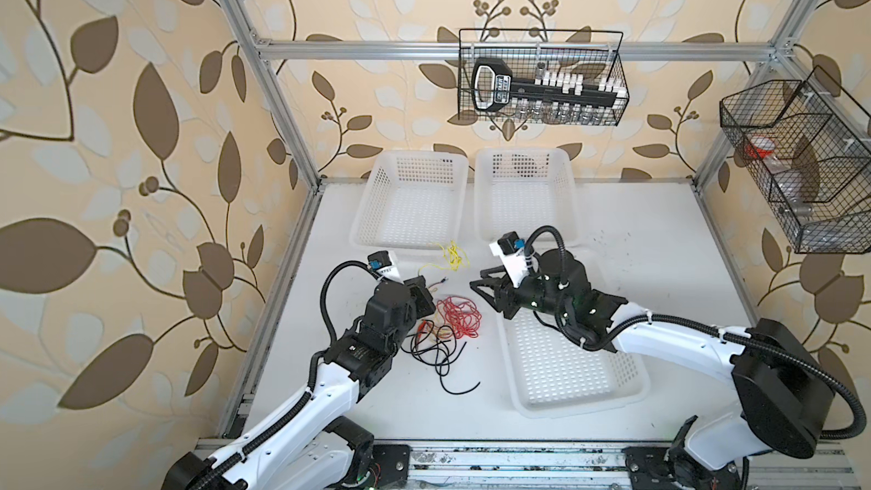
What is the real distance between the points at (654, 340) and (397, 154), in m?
0.864
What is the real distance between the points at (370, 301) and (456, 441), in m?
0.379
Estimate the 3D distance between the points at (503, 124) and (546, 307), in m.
0.598
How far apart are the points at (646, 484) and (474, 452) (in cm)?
31.9
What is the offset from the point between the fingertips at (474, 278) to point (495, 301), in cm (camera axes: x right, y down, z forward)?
3.7, 3.0, -6.8
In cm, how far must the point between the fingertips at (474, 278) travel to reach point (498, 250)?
11.5
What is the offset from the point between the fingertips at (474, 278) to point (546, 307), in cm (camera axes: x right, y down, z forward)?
12.1, 3.3, -10.8
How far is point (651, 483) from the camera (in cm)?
73.9
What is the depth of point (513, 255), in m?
0.691
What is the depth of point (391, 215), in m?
1.144
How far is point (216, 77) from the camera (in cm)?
83.9
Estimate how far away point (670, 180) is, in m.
1.237
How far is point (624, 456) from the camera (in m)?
0.769
